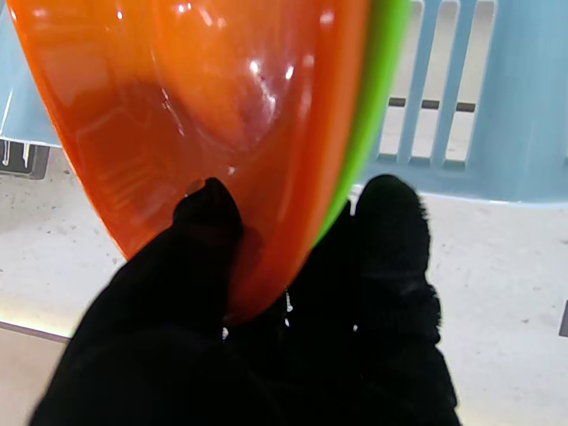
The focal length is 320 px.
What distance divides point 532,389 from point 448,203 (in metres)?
0.200

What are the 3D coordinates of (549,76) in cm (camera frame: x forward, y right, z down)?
(17.9, 14.1, -7.2)

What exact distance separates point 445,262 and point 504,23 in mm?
210

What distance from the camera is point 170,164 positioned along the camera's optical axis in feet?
0.532

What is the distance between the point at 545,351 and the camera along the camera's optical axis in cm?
31.8

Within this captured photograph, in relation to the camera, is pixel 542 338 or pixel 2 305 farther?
pixel 2 305

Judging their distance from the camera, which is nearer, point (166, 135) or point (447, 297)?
point (166, 135)

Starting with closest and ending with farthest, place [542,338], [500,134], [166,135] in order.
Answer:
1. [166,135]
2. [500,134]
3. [542,338]

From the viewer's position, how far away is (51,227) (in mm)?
412

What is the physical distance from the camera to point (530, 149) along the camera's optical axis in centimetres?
18.7

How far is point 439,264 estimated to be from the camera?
0.333 m

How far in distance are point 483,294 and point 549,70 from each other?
22.2 cm

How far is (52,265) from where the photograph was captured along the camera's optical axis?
0.417 meters

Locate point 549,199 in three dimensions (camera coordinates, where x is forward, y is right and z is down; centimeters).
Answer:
(17.4, 13.8, -0.7)

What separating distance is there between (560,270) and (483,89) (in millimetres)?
209

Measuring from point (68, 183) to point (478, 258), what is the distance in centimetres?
48.4

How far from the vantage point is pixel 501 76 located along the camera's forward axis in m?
0.206

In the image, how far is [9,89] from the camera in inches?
10.61

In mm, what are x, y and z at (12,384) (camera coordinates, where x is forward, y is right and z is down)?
(427, -387, 245)

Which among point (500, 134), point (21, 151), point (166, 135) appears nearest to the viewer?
point (166, 135)

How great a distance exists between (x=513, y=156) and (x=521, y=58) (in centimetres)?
5.6

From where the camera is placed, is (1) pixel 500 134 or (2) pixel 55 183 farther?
(2) pixel 55 183

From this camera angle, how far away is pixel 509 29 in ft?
0.665
